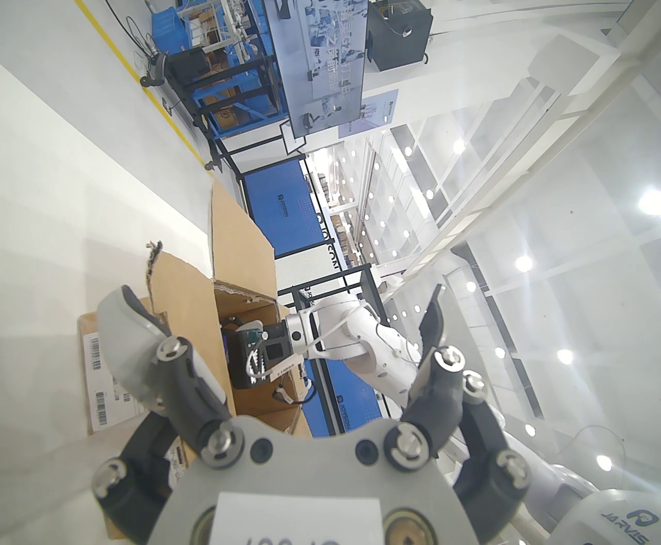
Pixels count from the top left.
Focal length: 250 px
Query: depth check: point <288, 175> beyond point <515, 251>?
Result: No
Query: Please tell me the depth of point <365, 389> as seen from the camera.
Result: 294 centimetres
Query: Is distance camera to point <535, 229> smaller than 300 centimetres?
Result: No
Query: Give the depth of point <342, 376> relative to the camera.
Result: 301 centimetres
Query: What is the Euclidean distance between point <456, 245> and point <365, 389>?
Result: 425 centimetres
